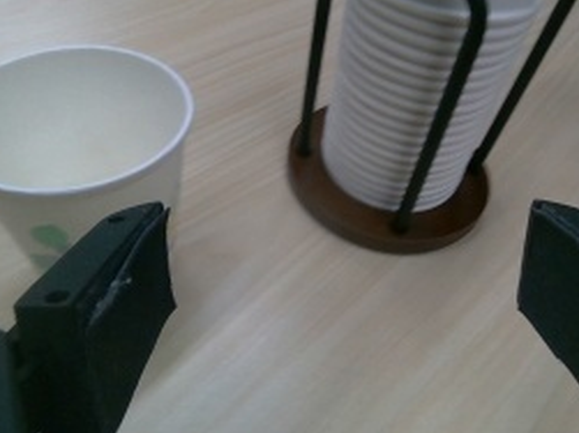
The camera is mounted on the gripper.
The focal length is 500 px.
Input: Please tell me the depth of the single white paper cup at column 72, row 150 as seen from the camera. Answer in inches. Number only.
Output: 7.9
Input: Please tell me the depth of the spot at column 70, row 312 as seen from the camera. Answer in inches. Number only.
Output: 2.6
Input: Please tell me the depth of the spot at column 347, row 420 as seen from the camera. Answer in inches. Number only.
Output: 7.3
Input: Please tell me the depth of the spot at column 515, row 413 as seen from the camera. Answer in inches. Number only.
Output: 7.6
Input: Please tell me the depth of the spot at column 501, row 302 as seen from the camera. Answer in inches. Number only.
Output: 8.9
